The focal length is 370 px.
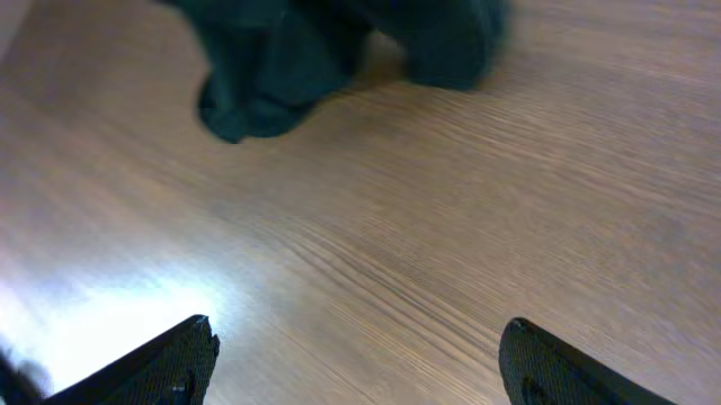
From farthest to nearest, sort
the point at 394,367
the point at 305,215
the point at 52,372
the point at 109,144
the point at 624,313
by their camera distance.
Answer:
the point at 109,144 → the point at 52,372 → the point at 305,215 → the point at 394,367 → the point at 624,313

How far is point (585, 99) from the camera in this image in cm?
30.9

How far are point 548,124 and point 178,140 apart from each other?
42.7cm

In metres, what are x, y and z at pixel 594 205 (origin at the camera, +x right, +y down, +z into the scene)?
(0.188, 0.003, 0.287)

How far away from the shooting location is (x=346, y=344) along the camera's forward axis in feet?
1.082

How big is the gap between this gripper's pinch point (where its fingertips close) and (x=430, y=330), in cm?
23.4

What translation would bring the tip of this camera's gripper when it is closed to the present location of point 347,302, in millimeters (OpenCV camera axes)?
(-9, 59, 244)

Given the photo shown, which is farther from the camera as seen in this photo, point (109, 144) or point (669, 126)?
point (109, 144)

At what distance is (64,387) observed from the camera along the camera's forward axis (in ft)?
1.438

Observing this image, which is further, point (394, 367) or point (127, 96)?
point (127, 96)

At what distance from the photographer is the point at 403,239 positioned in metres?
0.335

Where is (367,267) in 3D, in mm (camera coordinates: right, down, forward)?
(10, 61, 340)

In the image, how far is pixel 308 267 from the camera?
36.2 cm

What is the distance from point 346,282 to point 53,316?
1.367 ft

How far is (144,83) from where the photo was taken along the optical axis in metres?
0.524

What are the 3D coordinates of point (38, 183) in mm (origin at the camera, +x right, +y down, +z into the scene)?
(-491, -27, 558)

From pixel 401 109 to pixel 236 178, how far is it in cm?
20.3

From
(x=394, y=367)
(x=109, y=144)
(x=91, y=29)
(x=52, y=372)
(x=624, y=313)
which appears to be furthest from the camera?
(x=91, y=29)

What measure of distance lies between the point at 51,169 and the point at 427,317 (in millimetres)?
602

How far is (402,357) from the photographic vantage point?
310 mm

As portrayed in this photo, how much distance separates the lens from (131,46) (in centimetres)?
55.8

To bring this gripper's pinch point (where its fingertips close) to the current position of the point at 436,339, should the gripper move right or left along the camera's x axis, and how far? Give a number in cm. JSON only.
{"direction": "right", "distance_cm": 6.6}

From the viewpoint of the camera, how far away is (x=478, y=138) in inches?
13.12

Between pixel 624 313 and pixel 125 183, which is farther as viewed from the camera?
pixel 125 183

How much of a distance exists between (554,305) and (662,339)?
0.069 m

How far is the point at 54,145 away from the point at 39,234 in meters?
0.142

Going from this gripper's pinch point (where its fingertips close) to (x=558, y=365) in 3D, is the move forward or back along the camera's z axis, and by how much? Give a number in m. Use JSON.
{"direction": "back", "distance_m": 0.026}
